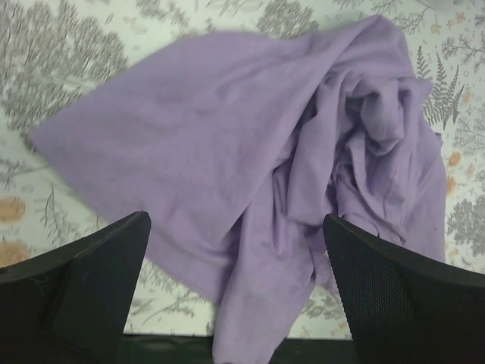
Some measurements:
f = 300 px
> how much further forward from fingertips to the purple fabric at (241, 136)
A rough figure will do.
0.12 m
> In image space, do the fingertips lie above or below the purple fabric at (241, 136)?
below
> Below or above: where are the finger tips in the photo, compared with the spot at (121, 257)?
above
